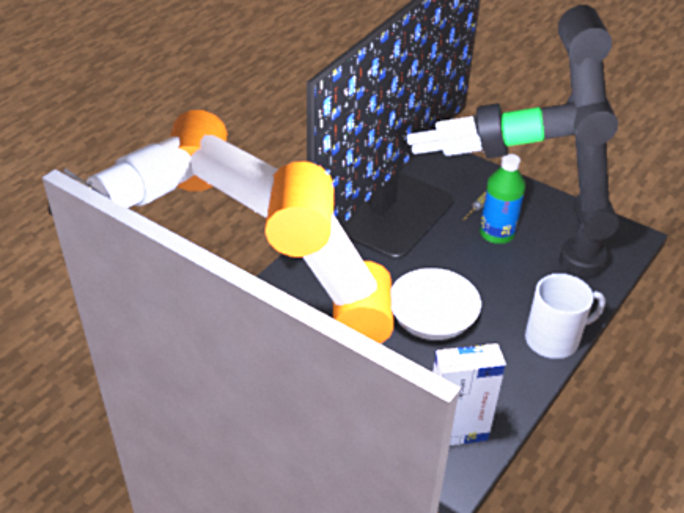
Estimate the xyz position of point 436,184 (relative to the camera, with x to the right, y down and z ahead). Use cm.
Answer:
(18.7, -14.1, 178.5)

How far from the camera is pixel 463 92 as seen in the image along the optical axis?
1773mm

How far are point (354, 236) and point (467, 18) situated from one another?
0.44m

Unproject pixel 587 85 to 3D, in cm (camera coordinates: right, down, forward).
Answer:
(35.3, -24.5, 130.8)

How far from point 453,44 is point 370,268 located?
555 millimetres

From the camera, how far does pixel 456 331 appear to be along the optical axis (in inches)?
56.27

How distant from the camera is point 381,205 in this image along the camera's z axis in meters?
1.68

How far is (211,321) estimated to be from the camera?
3.380 feet

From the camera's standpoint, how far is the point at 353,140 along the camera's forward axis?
4.739ft

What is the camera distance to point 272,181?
46.34 inches

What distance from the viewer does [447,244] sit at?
165.6cm

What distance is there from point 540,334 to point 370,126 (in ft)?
1.43

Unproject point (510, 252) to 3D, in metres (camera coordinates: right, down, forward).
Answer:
(0.307, -0.007, 1.644)

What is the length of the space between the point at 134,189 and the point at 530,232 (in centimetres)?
78.3

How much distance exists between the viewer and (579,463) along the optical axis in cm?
242.5

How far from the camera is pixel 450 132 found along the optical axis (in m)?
1.37

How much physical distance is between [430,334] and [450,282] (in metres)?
0.14
